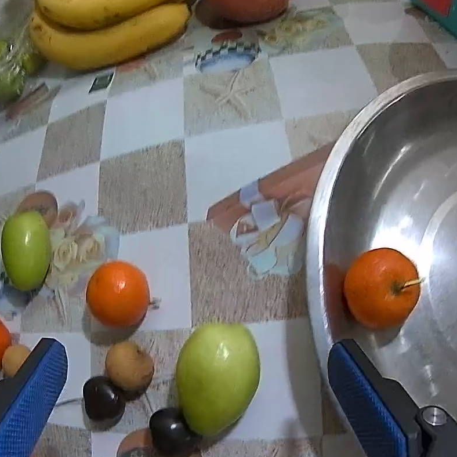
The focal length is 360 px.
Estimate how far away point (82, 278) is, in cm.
22.8
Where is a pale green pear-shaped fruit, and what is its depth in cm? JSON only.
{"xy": [217, 387], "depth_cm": 14.3}
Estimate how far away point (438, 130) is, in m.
0.166
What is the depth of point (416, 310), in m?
0.152
